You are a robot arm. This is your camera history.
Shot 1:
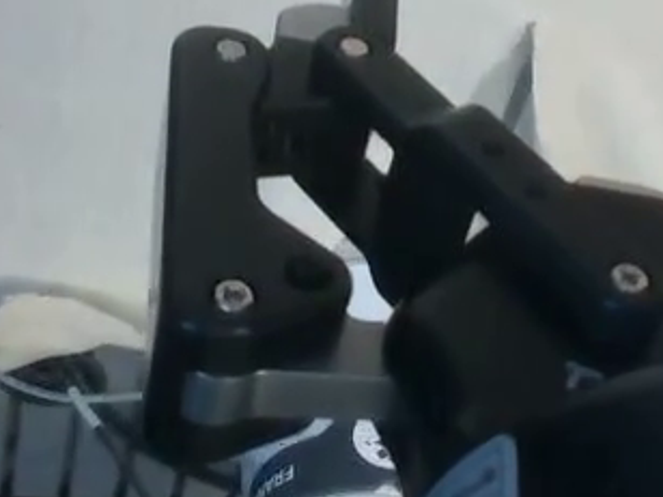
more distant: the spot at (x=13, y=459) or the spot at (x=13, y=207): the spot at (x=13, y=459)
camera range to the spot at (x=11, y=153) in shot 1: 71.0 cm
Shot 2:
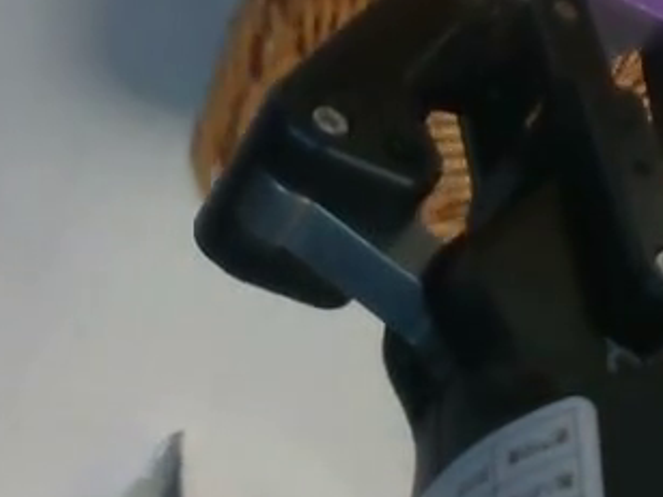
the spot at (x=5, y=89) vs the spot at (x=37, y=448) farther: the spot at (x=37, y=448)
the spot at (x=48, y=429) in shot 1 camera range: 92.0 cm
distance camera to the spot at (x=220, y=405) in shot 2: 51.4 cm
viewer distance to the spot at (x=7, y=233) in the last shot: 43.5 cm
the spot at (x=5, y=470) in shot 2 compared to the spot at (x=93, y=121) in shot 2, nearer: the spot at (x=93, y=121) in shot 2
